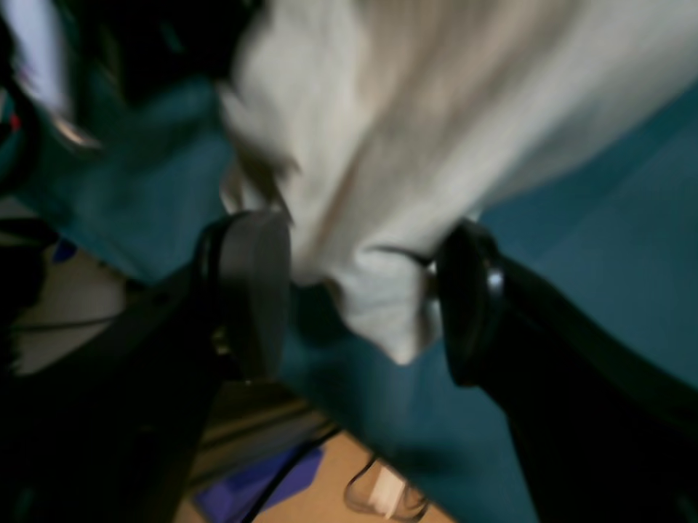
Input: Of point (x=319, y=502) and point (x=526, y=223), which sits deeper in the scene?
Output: Point (x=319, y=502).
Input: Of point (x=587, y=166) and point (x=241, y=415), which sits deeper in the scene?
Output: Point (x=241, y=415).
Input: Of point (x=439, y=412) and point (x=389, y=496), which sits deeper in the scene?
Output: Point (x=389, y=496).
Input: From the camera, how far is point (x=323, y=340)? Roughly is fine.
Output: 20 cm.
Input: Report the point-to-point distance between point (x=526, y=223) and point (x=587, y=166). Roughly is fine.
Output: 3 cm.
